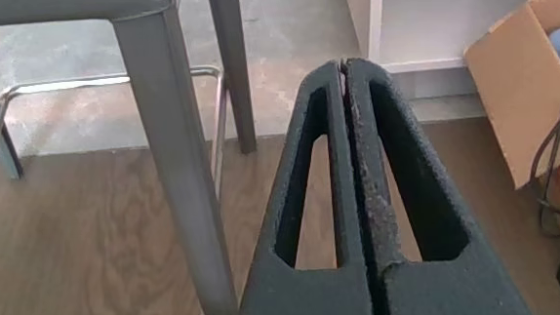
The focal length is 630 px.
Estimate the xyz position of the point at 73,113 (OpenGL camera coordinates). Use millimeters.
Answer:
(-378, 81, -1165)

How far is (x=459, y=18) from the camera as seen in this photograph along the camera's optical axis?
1062 mm

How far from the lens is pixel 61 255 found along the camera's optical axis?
37.24 inches

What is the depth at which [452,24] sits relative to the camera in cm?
105.0

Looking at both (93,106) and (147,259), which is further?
(93,106)

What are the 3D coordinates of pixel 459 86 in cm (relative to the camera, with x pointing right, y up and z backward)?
(31.6, 12.5, -109.1)

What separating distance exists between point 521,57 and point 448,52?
0.531 feet

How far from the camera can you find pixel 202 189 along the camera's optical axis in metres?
0.52

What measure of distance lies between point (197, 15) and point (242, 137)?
47.3 cm

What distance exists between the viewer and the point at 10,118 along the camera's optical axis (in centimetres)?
117.1

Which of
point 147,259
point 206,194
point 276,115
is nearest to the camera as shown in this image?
point 206,194

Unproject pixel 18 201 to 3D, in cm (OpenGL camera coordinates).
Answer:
(-41.8, -6.9, -102.7)

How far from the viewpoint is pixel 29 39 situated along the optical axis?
4.474 ft

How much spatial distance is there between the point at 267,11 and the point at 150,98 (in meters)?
0.96

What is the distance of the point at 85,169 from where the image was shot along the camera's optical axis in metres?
1.06

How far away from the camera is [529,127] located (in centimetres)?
78.5

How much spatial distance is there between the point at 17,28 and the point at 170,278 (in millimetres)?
792

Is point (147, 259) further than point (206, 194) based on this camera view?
Yes

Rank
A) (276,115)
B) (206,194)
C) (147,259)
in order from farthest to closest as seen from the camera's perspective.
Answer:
1. (276,115)
2. (147,259)
3. (206,194)

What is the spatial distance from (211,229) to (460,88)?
69.0 centimetres

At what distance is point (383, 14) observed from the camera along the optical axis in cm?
110.1

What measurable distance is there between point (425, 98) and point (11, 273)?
0.73 meters
